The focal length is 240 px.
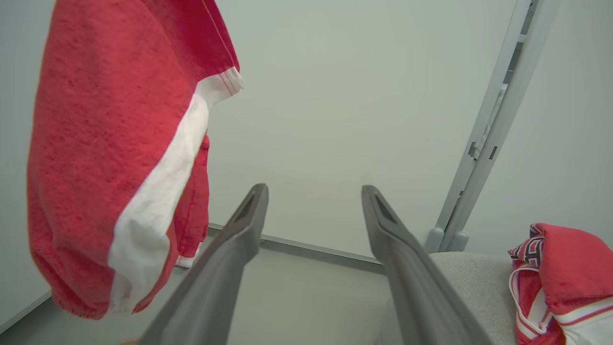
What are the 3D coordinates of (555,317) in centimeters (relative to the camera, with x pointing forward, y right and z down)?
(24.8, 28.5, 16.7)

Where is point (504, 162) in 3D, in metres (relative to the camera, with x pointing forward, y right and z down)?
(0.597, 0.517, -0.023)

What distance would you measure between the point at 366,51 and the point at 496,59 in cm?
30.2

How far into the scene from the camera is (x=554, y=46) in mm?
491

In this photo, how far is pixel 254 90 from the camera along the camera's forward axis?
25.47 inches

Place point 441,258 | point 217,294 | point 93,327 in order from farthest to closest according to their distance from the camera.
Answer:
point 93,327 → point 441,258 → point 217,294

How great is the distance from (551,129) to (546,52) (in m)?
0.18

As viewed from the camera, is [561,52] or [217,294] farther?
[561,52]

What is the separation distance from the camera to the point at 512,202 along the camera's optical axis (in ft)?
2.05

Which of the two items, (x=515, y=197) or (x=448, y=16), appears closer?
(x=448, y=16)

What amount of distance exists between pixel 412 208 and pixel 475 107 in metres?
0.31

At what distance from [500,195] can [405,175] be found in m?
0.26

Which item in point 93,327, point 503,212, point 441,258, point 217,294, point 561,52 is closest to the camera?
point 217,294

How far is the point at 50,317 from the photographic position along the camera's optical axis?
21.43 inches

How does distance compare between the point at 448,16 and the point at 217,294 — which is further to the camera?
the point at 448,16

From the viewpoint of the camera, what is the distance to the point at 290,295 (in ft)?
2.29

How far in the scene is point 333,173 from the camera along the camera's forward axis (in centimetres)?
69.4

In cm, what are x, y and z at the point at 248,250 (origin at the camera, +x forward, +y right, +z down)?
(8.6, -2.1, 2.9)

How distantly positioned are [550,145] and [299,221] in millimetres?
708

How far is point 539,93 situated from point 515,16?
18.7cm

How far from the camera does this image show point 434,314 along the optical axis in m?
0.06

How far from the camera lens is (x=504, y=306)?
12.27 inches

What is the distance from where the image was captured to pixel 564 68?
19.63 inches
